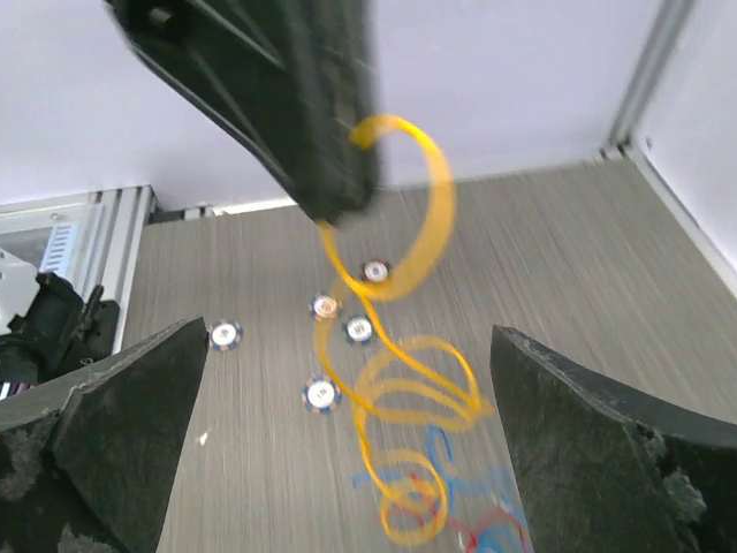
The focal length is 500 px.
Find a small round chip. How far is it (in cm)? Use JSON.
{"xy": [320, 394], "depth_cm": 52.0}
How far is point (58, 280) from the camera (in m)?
0.466
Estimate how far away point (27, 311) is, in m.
0.432
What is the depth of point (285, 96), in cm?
11.8
